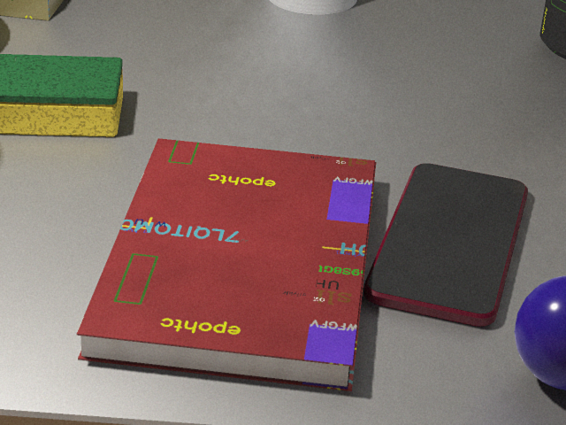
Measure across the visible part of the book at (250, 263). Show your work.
Real size ~ 13.7 cm
Edge pixels: (112, 248), (364, 276)
Size in the image = sqrt((364 - 112)**2 + (276 - 248)**2) = 254 px
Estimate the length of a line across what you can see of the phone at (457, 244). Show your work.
Real size ~ 7.3 cm
Edge pixels: (387, 227), (510, 258)
Size in the image = sqrt((510 - 387)**2 + (258 - 227)**2) = 127 px
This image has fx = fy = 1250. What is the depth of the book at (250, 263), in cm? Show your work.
Distance from the camera = focal length * real size / size in the image = 1250 * 13.7 / 254 = 67.4 cm
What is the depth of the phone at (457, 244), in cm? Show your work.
Distance from the camera = focal length * real size / size in the image = 1250 * 7.3 / 127 = 71.9 cm
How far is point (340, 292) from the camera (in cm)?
65.5
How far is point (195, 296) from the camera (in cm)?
64.6
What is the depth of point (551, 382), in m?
0.606
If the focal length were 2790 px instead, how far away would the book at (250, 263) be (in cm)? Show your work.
Distance from the camera = focal length * real size / size in the image = 2790 * 13.7 / 254 = 150.5 cm
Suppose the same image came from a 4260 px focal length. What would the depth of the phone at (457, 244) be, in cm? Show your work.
Distance from the camera = focal length * real size / size in the image = 4260 * 7.3 / 127 = 244.9 cm
